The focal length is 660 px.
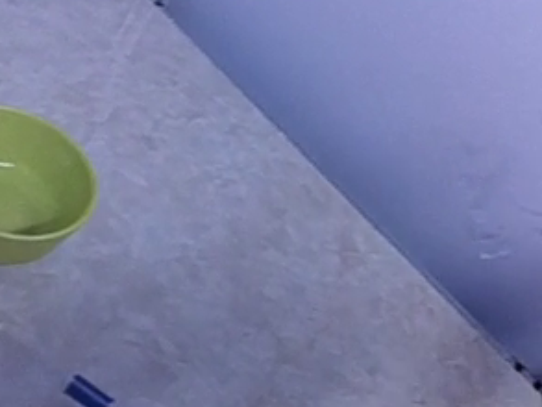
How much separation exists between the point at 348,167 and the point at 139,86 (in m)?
0.269

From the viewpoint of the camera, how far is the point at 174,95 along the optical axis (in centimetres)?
63.2

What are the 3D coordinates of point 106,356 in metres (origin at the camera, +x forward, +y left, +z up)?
(0.385, 0.102, -0.092)

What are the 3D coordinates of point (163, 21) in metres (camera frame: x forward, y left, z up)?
(0.727, 0.126, 0.208)

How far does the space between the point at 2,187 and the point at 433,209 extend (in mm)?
464

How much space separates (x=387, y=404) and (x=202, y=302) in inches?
6.39

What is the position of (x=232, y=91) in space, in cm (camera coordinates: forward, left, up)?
(70.0, 4.3, 12.0)

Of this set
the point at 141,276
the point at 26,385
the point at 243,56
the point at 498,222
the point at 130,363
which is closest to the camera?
the point at 26,385

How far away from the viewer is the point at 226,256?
50.9cm

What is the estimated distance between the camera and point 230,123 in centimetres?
65.3

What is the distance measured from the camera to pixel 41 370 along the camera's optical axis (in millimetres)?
353

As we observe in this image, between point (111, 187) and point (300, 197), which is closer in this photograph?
point (111, 187)

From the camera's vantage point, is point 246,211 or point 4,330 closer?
point 4,330

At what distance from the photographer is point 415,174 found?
712 millimetres

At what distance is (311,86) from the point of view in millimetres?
757

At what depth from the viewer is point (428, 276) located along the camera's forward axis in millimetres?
722

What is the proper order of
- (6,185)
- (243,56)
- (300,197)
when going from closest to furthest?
(6,185)
(300,197)
(243,56)

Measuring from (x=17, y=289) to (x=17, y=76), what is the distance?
0.719 feet

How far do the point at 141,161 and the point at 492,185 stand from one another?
1.202ft

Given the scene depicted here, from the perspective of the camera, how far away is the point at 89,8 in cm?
66.3

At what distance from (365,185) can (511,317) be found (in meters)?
0.225

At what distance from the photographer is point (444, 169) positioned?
2.266 feet

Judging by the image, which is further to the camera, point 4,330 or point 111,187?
point 111,187
